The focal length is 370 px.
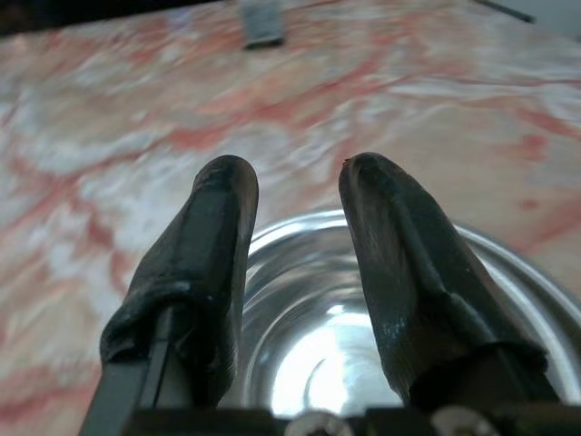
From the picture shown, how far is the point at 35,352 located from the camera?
0.202 m

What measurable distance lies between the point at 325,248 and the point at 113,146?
26.0 centimetres

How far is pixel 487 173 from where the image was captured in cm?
27.3

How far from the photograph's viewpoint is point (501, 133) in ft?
1.012

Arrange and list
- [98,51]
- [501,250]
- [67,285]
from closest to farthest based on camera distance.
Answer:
[501,250] < [67,285] < [98,51]

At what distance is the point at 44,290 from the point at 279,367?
0.552 feet

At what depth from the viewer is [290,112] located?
37.0 cm

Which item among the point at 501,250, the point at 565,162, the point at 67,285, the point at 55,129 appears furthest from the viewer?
the point at 55,129

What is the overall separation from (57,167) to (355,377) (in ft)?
1.057

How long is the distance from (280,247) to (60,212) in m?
0.204

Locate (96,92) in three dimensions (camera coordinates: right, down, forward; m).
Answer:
(-0.245, -0.151, 0.454)

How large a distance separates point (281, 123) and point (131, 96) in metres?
0.207

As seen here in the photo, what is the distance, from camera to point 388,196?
0.242 ft

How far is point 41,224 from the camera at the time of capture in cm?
28.0

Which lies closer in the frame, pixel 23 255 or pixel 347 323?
pixel 347 323

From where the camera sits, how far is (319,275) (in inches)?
7.77

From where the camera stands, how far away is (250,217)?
8.7 centimetres

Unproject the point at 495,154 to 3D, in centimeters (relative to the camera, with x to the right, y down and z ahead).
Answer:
(16.7, -4.6, 28.9)

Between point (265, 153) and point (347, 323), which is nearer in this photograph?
point (347, 323)

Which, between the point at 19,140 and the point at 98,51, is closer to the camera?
the point at 19,140

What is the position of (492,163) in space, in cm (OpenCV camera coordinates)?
(16.0, -3.7, 28.2)

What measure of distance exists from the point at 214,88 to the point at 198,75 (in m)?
0.051

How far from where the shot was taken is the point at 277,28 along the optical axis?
0.502 m
